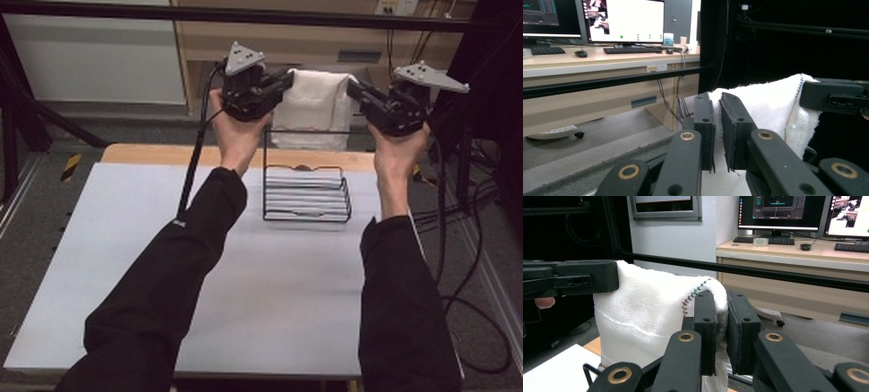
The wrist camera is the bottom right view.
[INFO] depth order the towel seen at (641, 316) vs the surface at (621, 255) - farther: the surface at (621, 255)
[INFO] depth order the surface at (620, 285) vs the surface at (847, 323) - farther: the surface at (847, 323)
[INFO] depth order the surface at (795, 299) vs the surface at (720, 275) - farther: the surface at (720, 275)
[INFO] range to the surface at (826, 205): 4.1ft
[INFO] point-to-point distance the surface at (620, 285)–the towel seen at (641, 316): 0.1ft
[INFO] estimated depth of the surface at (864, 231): 3.8ft
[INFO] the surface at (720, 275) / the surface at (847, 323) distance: 2.8ft
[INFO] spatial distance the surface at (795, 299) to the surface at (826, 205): 2.2ft
